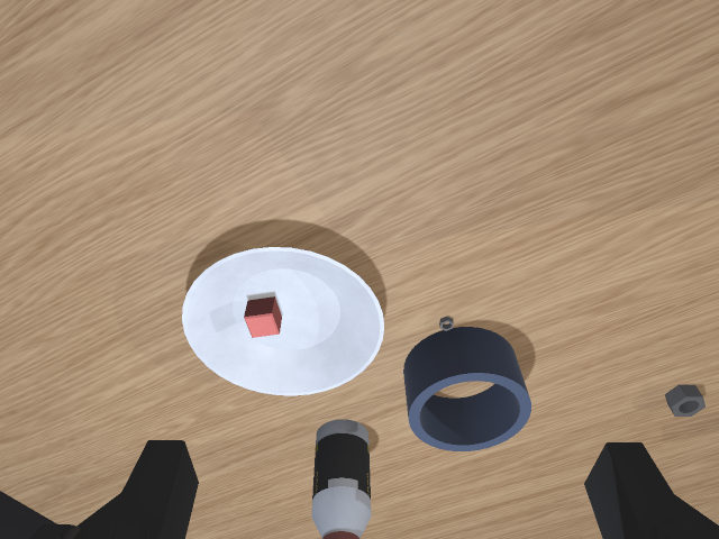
Of point 237,194 and the plate near 311,323, which is a longer way from the camera?
The plate near 311,323
Tell which is farther away: the bottle near 342,480 or the cube near 263,317.
The bottle
What's the camera depth reading for point 264,164?
34.1 cm
Which is nearer in depth, point 218,30 or the nut near 446,326?
Point 218,30
